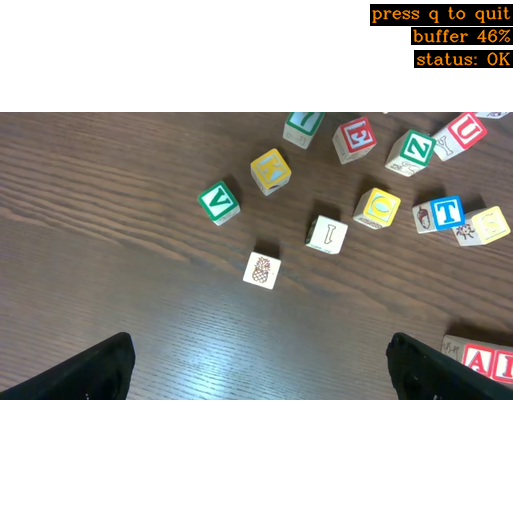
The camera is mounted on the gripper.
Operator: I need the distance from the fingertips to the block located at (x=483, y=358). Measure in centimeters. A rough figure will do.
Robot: 28cm
